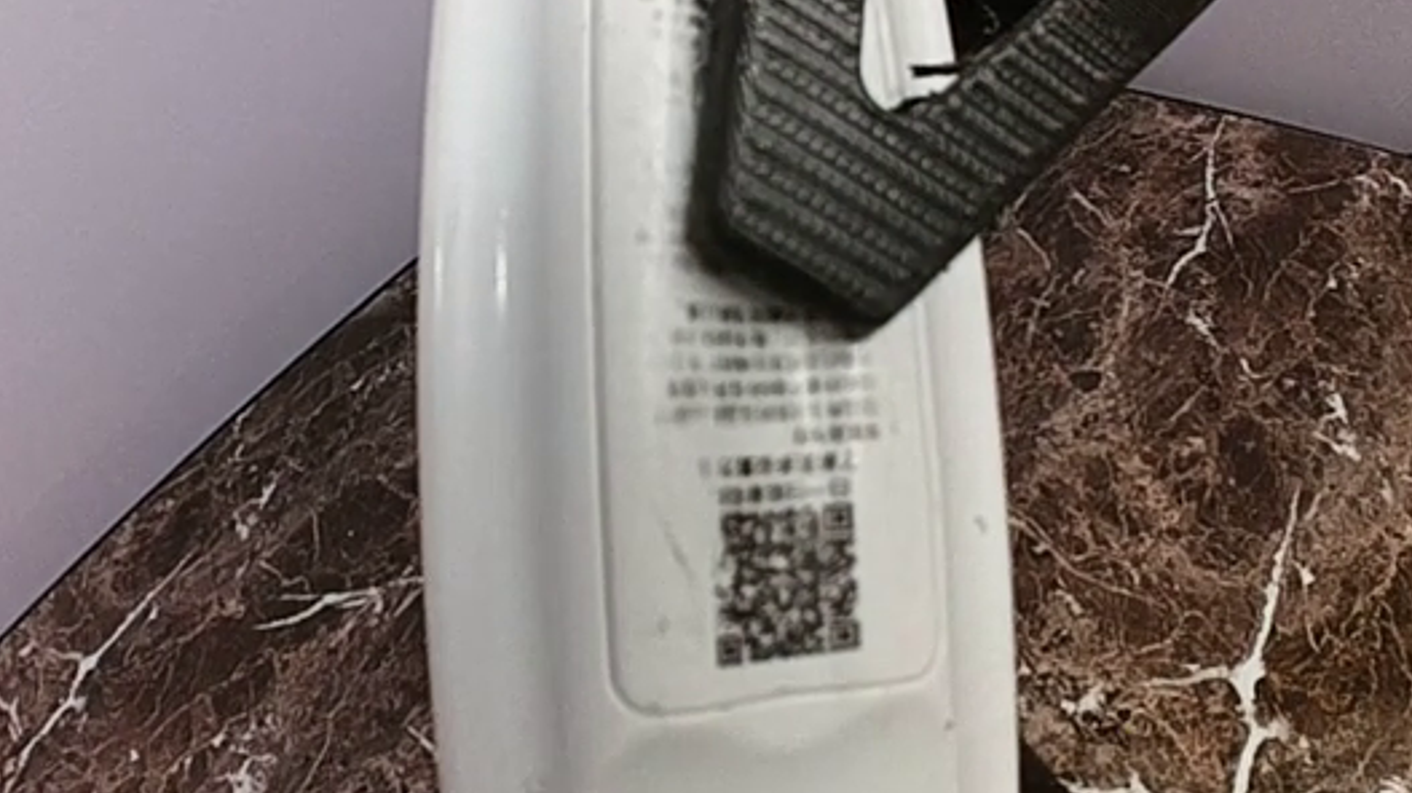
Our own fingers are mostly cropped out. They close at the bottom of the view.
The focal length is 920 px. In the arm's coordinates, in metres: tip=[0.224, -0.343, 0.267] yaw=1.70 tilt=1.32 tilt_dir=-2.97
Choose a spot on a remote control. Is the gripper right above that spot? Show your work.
Remote control: pixel (751, 526)
Spot straight below the gripper: (749, 775)
Error right in the image ≈ 0.008 m
Error up in the image ≈ 0.000 m
Image right, in the arm's axes = (cos(yaw), sin(yaw)) = (cos(1.70), sin(1.70)) = (-0.129, 0.992)
Image up, in the arm's axes = (-sin(yaw), cos(yaw)) = (-0.992, -0.129)
Move = error right × image right + error up × image up = 0.008 × (-0.129, 0.992) + 0.000 × (-0.992, -0.129) = (-0.001, 0.008) m
Target = tip + move = (0.224, -0.343) + (-0.001, 0.008) = (0.223, -0.335) m
Length of the move = √((-0.001)² + 0.008²) = 0.008 m
Lined up (within 0.02 m)? 0.008 < 0.02, so yes
